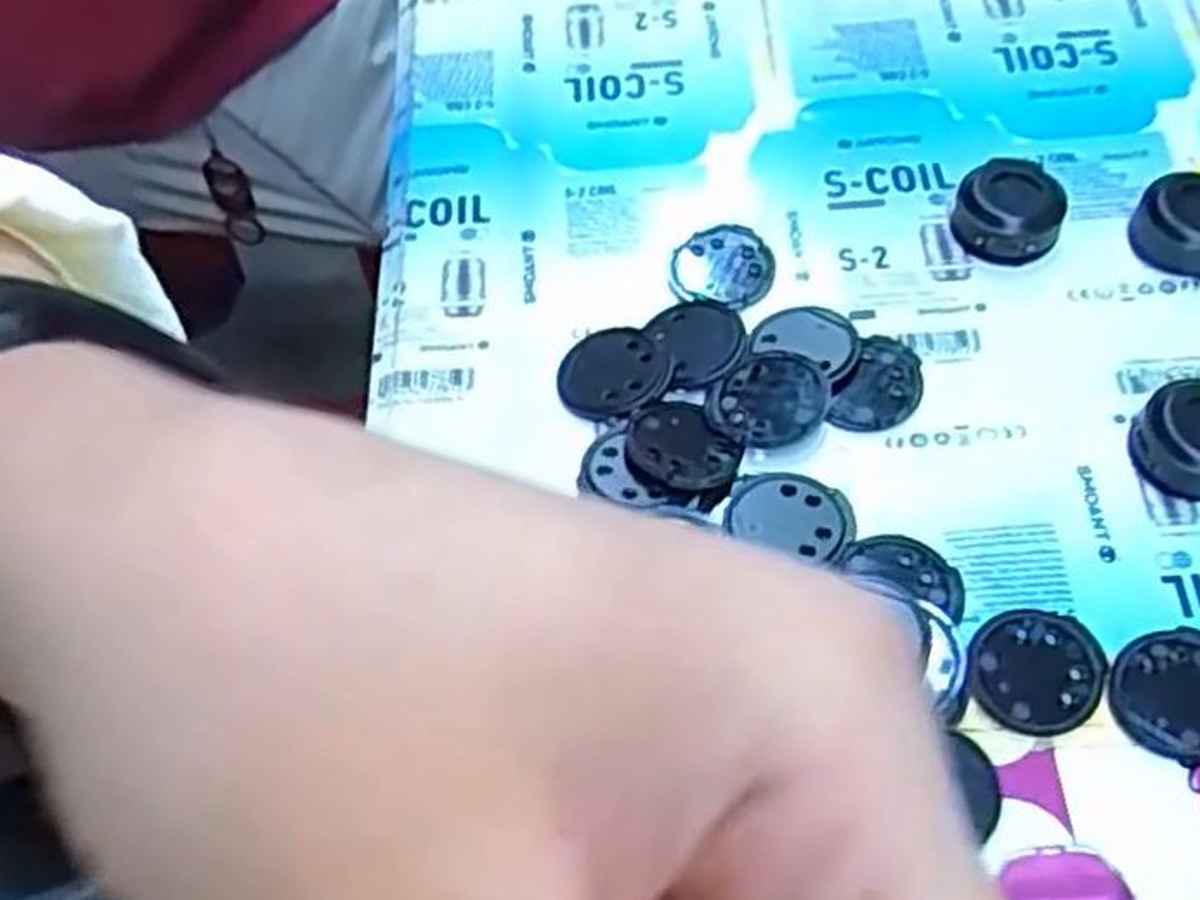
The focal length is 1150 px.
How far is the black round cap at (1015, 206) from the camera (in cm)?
32.1
